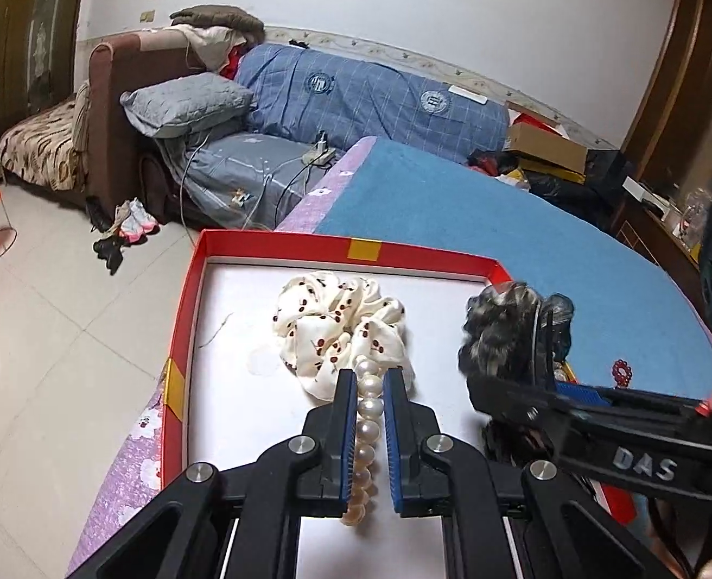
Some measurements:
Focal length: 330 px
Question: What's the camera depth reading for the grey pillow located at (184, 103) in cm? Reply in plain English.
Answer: The grey pillow located at (184, 103) sits about 108.3 centimetres away.

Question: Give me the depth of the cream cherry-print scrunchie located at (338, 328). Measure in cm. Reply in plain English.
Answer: Around 16.8 centimetres.

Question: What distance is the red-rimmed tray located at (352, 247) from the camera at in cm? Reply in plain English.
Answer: It's 25.4 centimetres away.

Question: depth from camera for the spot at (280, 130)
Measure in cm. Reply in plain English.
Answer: Depth: 150.3 centimetres.

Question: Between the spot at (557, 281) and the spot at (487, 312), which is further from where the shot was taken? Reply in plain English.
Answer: The spot at (557, 281) is further.

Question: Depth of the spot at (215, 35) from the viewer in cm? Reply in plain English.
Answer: I'd say 123.0 centimetres.

